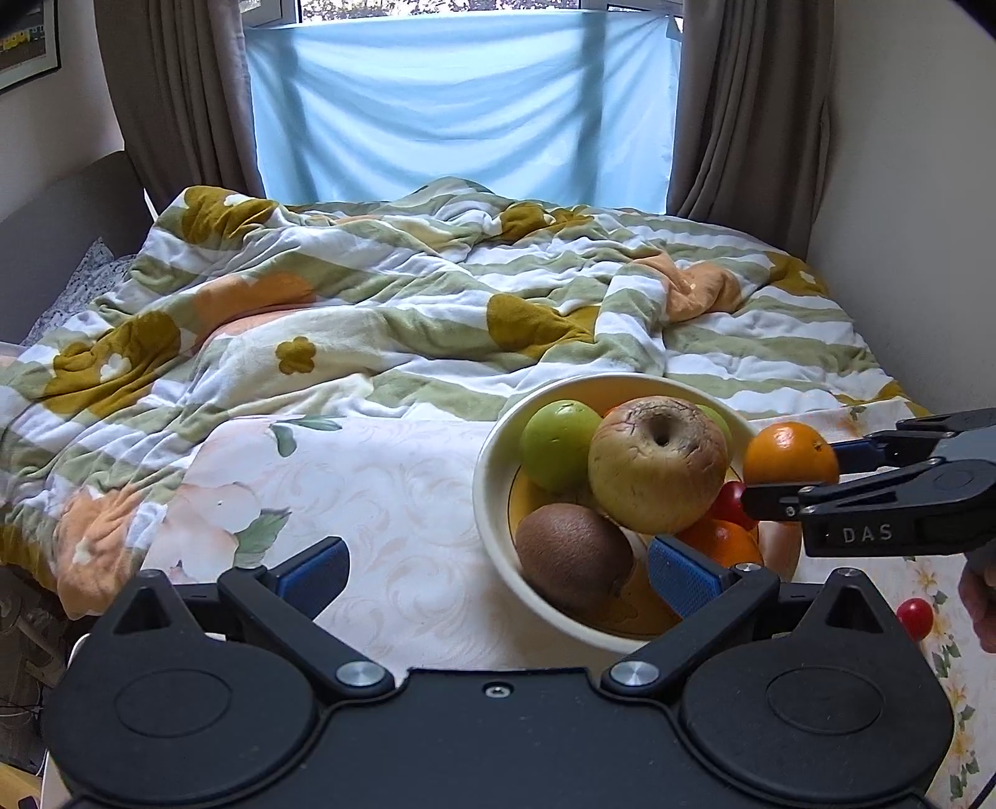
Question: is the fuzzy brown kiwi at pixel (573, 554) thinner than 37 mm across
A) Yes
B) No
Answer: B)

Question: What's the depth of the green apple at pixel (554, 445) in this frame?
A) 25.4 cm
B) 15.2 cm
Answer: A)

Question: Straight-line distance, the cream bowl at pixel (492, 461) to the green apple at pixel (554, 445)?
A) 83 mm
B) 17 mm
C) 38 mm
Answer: C)

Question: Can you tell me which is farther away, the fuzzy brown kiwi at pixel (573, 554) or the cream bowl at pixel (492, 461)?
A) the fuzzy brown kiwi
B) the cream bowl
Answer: B)

